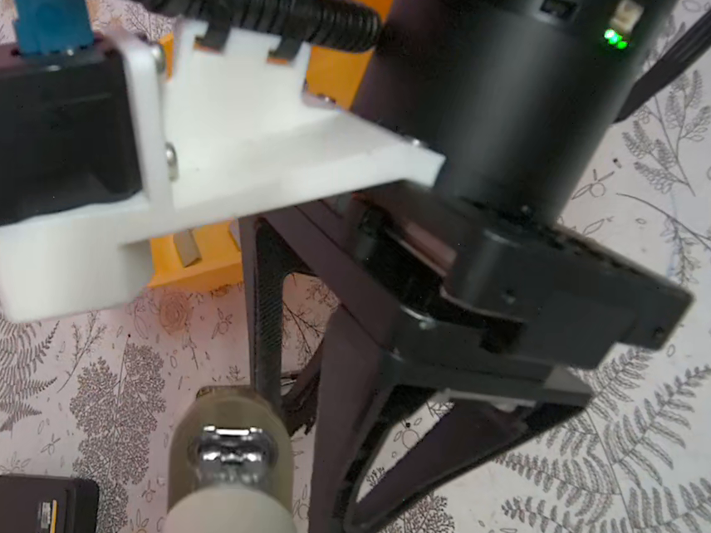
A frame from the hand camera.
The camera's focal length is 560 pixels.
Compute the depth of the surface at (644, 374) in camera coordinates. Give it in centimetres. around 28.8 cm
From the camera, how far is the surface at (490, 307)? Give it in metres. around 0.104 m
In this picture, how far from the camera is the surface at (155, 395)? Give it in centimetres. around 36.8 cm
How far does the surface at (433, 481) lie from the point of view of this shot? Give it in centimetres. around 15.7 cm
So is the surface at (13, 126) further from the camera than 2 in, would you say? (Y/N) Y
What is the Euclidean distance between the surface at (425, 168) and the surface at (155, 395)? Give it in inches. around 12.3 in
